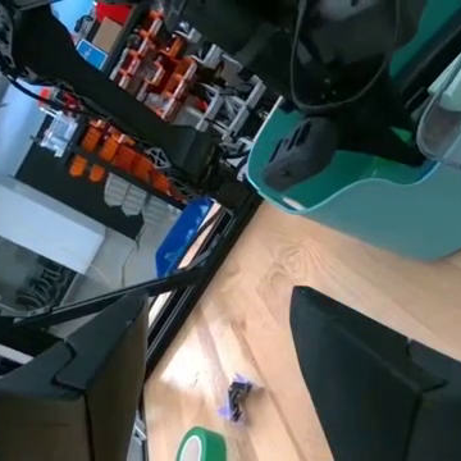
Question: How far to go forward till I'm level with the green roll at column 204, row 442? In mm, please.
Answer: Moving straight along its axis, the tool tip reaches the level of the green roll at column 204, row 442 after 225 mm.

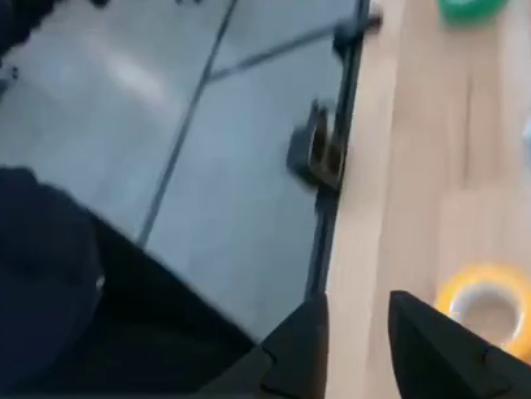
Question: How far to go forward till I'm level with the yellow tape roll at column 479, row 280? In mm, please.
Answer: Moving straight along its axis, the tool tip reaches the level of the yellow tape roll at column 479, row 280 after 132 mm.

